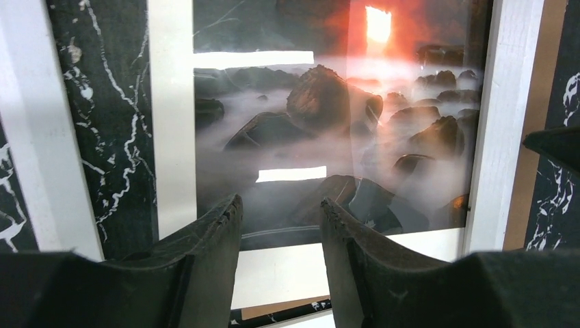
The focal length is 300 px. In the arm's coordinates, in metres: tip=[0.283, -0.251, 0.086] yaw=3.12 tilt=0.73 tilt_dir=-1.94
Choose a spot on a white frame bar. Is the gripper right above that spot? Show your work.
White frame bar: at (516, 17)
Where the gripper would land: (254, 173)
Offset right in the picture ≈ 0.200 m
Offset up in the picture ≈ 0.115 m
Picture right, in the arm's axes = (cos(yaw), sin(yaw)) = (cos(3.12), sin(3.12)) = (-1.000, 0.022)
Picture up, in the arm's axes = (-sin(yaw), cos(yaw)) = (-0.022, -1.000)
Move = offset right · picture right + offset up · picture up = 0.200 · (-1.000, 0.022) + 0.115 · (-0.022, -1.000) = (-0.203, -0.111) m
Goal = tip + move = (0.283, -0.251) + (-0.203, -0.111) = (0.080, -0.362) m
Distance to move = √((-0.203)² + (-0.111)²) = 0.231 m
Lined up (within 0.02 m)? 0.231 ≥ 0.02, so no
